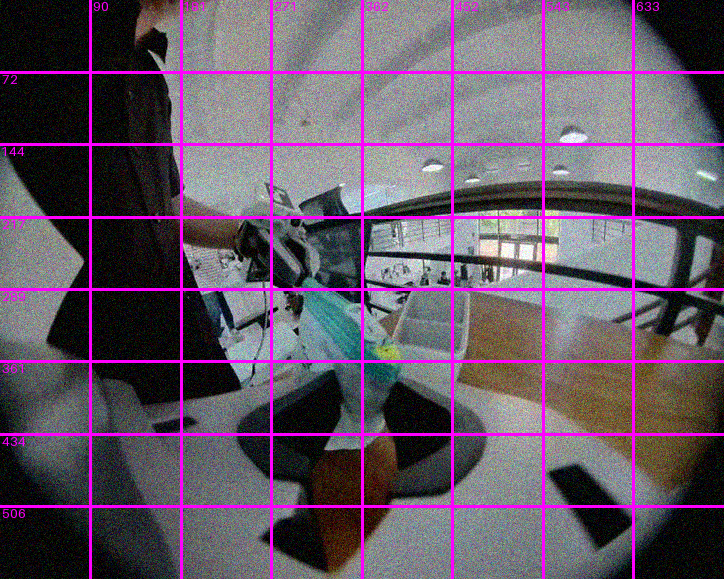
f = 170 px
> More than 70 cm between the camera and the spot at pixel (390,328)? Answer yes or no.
No.
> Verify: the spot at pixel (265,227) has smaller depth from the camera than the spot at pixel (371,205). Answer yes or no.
Yes.
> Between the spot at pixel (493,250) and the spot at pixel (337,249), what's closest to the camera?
spot at pixel (337,249)
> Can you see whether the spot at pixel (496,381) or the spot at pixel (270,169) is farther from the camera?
spot at pixel (270,169)
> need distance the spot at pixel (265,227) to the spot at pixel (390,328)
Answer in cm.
29.4
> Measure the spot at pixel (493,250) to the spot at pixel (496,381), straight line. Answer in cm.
775.0
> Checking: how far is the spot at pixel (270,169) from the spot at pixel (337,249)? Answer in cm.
375.2
